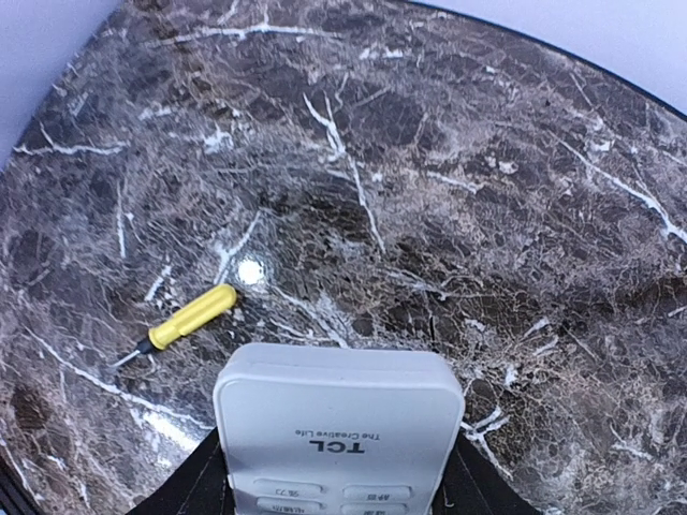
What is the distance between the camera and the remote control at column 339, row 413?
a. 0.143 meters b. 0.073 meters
b
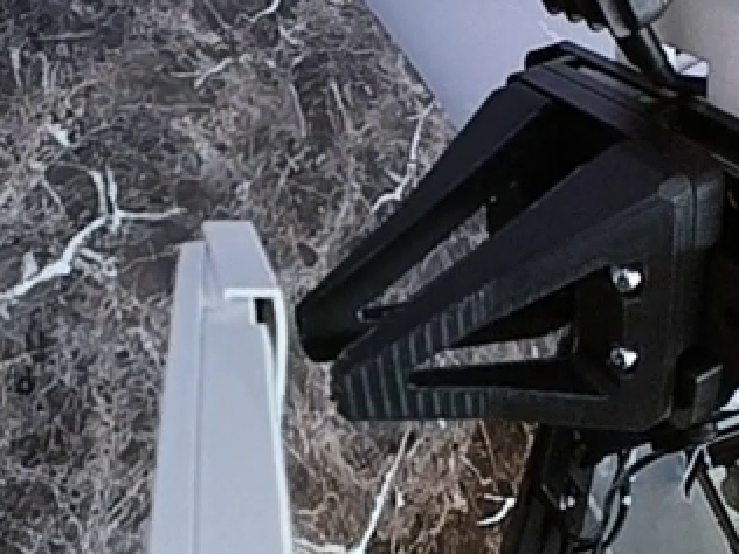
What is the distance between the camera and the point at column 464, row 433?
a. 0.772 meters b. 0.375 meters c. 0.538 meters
c
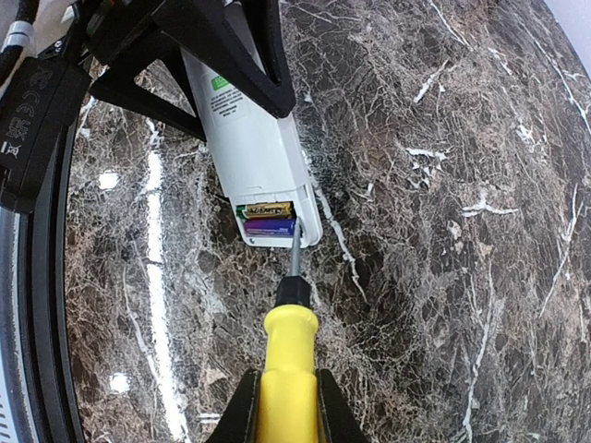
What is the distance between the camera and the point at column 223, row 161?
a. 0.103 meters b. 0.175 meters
b
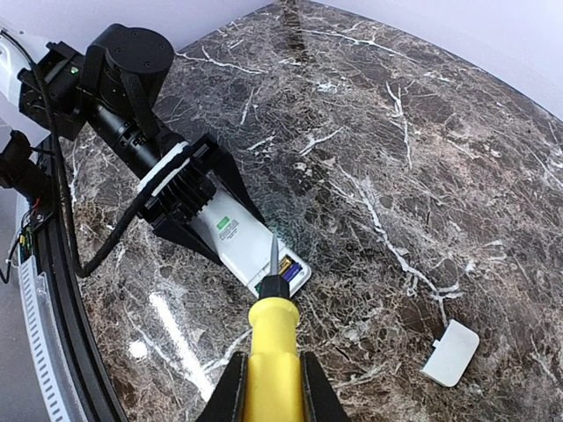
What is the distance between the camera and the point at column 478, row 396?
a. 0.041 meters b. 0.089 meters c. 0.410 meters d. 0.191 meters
d
